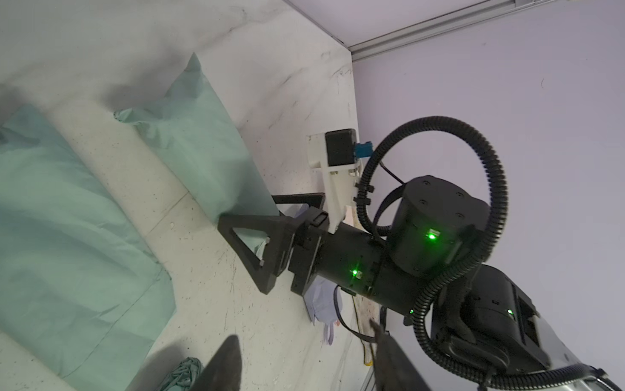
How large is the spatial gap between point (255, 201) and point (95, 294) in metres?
0.146

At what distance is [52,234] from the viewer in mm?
183

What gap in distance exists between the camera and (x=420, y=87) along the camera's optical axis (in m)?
0.694

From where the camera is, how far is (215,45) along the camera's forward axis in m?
0.318

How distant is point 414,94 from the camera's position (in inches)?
27.64

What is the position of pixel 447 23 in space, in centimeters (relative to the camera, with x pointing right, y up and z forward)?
(30.2, 36.1, 63.3)

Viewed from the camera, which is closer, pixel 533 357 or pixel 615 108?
pixel 533 357

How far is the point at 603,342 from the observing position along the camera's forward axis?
0.598 meters

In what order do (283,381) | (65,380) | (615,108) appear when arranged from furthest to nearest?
1. (615,108)
2. (283,381)
3. (65,380)

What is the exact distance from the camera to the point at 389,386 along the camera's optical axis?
7.9 centimetres

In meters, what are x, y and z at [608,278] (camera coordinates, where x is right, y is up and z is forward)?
(0.600, -0.157, 0.580)

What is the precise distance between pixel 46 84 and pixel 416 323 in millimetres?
322

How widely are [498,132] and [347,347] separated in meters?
0.541

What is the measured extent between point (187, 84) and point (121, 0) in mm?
82

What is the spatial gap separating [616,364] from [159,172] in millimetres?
902

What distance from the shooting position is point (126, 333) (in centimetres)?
21.6

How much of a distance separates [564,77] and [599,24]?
0.315 feet

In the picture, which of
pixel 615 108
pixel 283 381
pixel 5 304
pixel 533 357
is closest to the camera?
pixel 5 304

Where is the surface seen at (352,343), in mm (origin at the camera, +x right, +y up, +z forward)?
(84, -288, 607)

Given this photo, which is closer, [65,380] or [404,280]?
[65,380]

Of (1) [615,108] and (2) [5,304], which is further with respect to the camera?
(1) [615,108]

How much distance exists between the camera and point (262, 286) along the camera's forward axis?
268 mm

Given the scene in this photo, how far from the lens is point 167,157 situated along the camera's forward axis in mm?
240
